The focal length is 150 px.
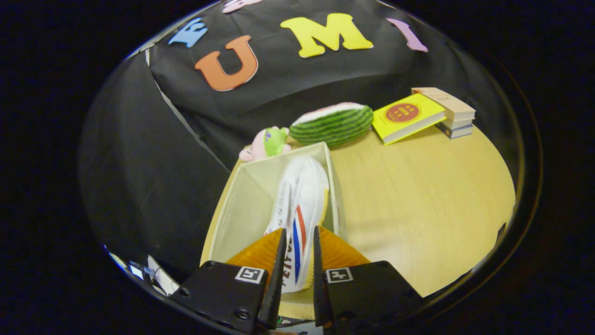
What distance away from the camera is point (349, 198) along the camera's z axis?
342 millimetres

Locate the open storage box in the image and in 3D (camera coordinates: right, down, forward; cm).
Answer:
[241, 204], at (-13.1, 9.0, 30.2)

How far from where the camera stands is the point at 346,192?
14.11 inches

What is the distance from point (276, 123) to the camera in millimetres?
735

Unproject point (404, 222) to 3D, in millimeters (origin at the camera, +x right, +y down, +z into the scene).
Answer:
(217, 128, 241)

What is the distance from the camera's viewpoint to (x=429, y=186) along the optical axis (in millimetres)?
270

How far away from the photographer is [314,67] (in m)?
0.50

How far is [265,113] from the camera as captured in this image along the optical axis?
2.269 feet

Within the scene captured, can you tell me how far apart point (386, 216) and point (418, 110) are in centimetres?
41.9

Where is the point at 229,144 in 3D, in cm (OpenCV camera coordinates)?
(-45.1, -18.2, 85.2)

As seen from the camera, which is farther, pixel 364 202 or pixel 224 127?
pixel 224 127

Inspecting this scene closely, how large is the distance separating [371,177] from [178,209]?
96.0 centimetres

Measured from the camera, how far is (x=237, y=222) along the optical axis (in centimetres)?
27.2

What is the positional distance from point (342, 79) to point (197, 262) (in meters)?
1.42

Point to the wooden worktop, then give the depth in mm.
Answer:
[419,195], 268 mm

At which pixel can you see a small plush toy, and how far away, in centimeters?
[265, 143], 50.2 centimeters

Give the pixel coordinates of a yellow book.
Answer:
[406,116]

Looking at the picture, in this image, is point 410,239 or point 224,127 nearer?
point 410,239

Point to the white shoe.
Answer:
(300, 204)

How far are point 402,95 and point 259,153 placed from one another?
768 millimetres

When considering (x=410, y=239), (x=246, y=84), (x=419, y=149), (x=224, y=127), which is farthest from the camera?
(x=224, y=127)

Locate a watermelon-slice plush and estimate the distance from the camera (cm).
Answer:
[332,123], 42.0 cm

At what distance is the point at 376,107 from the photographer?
0.62 meters
